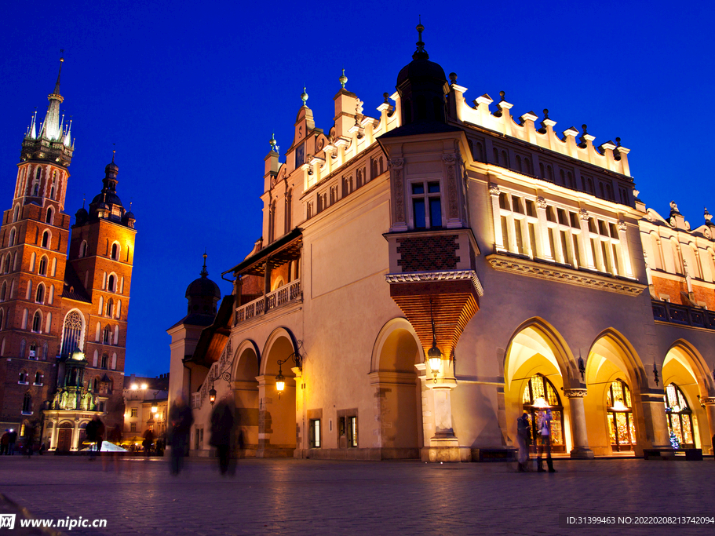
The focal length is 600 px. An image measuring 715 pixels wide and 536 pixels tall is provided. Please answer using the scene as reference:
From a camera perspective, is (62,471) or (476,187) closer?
(62,471)

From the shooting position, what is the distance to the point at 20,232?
3066 inches

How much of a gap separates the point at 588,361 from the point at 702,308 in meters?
11.3

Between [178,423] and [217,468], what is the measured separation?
13.8ft

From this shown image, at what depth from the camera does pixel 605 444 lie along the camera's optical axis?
25.1m

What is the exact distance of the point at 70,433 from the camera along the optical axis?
74332mm

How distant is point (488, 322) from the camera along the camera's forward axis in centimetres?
2051

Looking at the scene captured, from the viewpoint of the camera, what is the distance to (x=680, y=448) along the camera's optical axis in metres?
29.2

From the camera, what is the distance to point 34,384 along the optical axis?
7299cm

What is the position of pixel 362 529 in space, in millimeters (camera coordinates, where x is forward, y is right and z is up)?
(4666, 36, -2035)

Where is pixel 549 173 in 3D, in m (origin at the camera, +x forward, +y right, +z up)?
(25.28, 8.01, 3.94)

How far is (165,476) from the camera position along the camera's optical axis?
11693 millimetres

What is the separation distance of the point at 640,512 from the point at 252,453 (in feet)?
84.2

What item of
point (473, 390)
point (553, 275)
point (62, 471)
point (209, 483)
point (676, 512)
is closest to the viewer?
point (676, 512)

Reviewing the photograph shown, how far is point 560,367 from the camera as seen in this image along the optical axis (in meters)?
22.9

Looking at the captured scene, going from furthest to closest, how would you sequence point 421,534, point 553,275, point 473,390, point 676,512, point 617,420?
point 617,420
point 553,275
point 473,390
point 676,512
point 421,534

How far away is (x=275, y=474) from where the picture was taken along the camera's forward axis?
12.7 meters

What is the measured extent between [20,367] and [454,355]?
2735 inches

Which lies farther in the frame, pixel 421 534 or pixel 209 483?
pixel 209 483

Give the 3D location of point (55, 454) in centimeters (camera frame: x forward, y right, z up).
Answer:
(4940, -2522, -1559)

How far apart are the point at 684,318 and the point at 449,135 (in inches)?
663

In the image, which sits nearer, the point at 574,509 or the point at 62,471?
the point at 574,509

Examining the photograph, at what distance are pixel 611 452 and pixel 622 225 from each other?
983 cm
